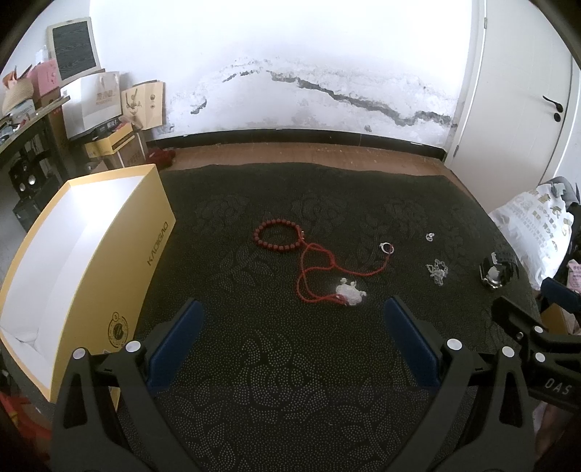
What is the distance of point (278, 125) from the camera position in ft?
4.676

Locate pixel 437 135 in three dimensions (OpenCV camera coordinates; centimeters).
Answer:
(120.0, -82.3, 140.7)

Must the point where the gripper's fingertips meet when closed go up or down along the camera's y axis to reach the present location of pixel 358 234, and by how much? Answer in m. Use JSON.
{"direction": "up", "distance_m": 0.036}

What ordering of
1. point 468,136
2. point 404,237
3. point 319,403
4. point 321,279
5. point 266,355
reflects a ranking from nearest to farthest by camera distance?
point 319,403 < point 266,355 < point 321,279 < point 404,237 < point 468,136

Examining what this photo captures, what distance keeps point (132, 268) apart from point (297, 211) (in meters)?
0.252

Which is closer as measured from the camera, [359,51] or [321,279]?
[321,279]

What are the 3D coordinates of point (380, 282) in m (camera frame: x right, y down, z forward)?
(0.114, 0.060, 0.267)

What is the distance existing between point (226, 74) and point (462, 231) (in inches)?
59.35

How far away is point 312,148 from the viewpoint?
147.7 centimetres

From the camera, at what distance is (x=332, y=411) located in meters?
0.163

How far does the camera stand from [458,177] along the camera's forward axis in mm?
1364

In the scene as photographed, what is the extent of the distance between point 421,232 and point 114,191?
1.673 ft

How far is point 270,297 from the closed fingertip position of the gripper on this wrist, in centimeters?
12.8

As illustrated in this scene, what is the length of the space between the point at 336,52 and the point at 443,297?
148.3 centimetres

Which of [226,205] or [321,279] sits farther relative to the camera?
[226,205]

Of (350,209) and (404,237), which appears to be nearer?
(404,237)

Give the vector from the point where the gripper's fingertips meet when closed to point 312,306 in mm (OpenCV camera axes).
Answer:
(25, 46, 113)

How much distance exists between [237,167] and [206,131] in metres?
1.264

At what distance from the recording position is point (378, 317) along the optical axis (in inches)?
9.21

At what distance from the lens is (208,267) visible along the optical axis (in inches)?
10.82

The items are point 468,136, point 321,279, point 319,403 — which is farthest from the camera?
point 468,136

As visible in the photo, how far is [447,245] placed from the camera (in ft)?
1.023

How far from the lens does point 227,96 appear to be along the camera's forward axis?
124.6 centimetres

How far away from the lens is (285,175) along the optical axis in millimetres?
421

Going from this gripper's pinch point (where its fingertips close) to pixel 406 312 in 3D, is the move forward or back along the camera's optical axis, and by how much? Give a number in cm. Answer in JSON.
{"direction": "back", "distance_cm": 4.4}

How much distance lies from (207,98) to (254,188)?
51.43 inches

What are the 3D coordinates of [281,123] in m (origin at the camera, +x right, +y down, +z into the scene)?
(-0.070, -0.779, 1.422)
